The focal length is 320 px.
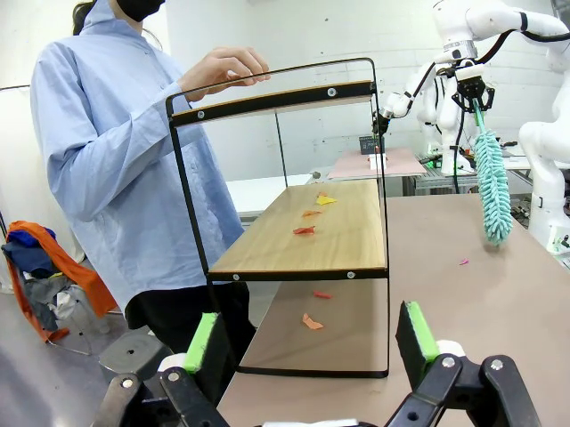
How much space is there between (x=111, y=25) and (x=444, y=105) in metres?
1.801

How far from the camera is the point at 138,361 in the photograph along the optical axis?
40.54 inches

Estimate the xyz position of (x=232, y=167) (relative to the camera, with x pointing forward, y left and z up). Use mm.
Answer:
(2605, 485, 517)

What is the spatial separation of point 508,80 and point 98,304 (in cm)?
418.1

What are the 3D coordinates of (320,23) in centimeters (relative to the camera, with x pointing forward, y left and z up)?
(290.3, -30.5, 217.7)

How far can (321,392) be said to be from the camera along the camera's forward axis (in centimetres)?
36.5

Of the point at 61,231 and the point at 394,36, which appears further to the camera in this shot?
the point at 394,36

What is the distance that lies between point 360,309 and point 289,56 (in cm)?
324.9

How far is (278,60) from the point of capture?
3119mm

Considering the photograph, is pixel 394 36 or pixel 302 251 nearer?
pixel 302 251

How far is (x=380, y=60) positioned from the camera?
2.936 meters

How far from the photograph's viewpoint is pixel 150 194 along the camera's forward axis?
1.624ft

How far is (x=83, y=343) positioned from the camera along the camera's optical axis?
172.5cm

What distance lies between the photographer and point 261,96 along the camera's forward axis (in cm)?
28.1

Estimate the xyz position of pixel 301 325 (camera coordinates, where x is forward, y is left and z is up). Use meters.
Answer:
(0.508, -0.017, -0.156)

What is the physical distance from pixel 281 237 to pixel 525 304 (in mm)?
418

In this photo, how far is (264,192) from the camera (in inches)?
54.50

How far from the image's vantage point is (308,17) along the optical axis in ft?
9.505

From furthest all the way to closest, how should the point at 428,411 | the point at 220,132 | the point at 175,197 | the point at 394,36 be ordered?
the point at 394,36, the point at 220,132, the point at 175,197, the point at 428,411

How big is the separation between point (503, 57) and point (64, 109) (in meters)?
3.823

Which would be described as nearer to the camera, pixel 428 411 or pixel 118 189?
pixel 428 411

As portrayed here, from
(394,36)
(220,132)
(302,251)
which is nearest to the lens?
(302,251)

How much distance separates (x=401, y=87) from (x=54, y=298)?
3505 mm
